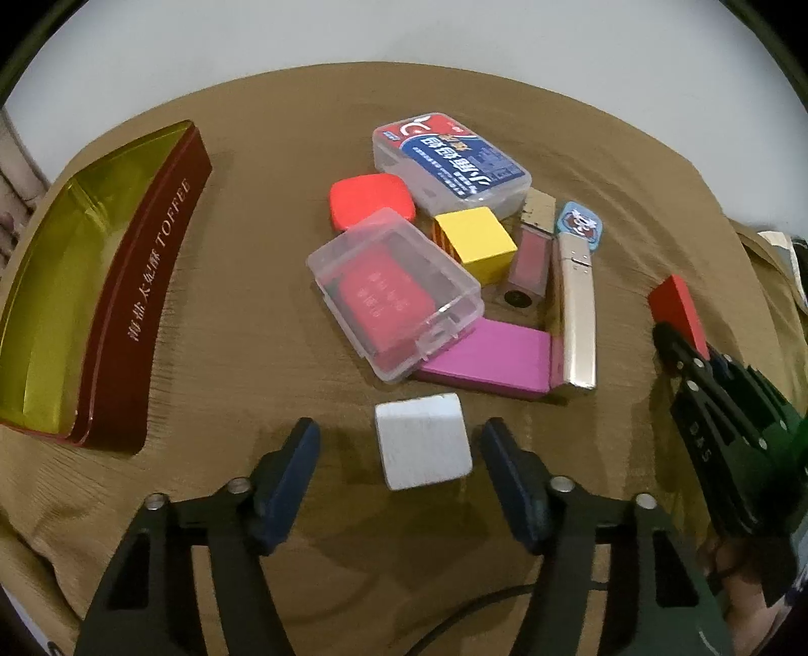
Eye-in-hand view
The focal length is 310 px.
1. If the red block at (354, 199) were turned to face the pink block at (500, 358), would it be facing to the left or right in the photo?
right
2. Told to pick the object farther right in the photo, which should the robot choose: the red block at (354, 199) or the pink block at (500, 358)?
the pink block
